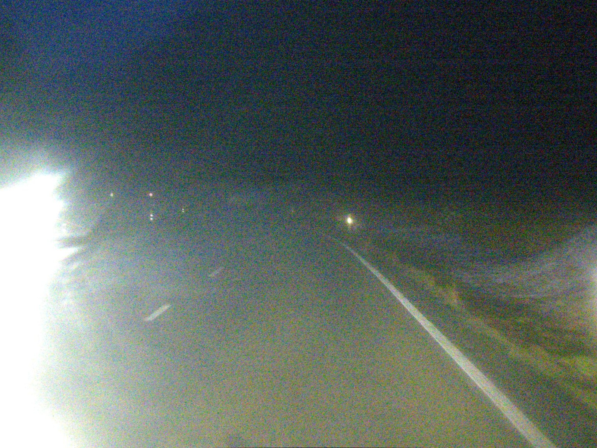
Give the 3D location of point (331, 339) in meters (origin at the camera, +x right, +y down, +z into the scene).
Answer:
(0.37, 1.30, 14.50)

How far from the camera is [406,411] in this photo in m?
9.68

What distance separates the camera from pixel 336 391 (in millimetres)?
10511

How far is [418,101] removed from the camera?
64.8 meters

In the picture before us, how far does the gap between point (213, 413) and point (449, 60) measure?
36831 millimetres

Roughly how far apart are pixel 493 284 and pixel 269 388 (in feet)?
45.7

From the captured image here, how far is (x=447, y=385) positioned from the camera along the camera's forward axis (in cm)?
1066

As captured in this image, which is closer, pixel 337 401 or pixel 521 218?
pixel 337 401

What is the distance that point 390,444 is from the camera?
328 inches

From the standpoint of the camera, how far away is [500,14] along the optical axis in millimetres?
33392

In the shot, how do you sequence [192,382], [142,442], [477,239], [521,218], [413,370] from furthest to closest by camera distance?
[477,239] → [521,218] → [413,370] → [192,382] → [142,442]

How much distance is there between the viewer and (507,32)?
3688 centimetres

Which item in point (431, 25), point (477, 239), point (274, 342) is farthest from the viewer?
point (477, 239)

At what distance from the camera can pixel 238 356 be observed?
13.0 meters

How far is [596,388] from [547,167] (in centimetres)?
3141

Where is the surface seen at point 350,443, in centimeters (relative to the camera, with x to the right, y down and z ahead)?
(34, 142, 831)

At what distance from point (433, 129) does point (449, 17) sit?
25116 millimetres

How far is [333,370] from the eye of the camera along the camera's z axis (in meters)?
11.8

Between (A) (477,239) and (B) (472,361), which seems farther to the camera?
(A) (477,239)

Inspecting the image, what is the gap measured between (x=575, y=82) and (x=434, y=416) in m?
28.3

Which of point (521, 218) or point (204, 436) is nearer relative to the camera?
point (204, 436)

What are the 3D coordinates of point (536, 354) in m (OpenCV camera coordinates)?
(2.21, 1.20, 11.87)

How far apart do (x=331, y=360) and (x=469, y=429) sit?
161 inches
